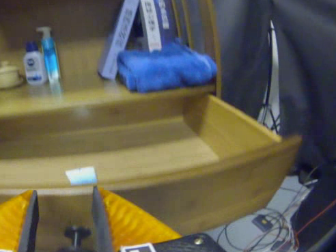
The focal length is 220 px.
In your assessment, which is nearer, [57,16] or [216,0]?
[57,16]

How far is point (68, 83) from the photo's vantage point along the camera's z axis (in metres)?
0.528

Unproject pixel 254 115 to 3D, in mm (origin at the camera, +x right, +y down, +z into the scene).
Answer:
(478, -50, 1140)

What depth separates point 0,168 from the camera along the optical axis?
31.9cm

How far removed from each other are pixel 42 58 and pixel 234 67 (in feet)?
2.531

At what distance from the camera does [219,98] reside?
1.445 feet

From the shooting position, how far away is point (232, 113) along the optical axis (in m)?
0.364

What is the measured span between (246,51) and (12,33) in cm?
94.7

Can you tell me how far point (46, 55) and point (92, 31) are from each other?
0.186 metres

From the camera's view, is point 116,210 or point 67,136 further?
point 67,136

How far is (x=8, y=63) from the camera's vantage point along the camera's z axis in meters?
0.494

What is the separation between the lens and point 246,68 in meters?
0.967

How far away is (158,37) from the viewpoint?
0.539m

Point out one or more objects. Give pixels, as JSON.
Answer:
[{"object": "knob", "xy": [77, 235]}]

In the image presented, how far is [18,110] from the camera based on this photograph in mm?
310

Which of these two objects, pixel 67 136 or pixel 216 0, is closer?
pixel 67 136

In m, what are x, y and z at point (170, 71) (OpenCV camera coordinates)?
(0.008, -0.107, 0.388)

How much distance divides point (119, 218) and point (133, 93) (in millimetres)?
322
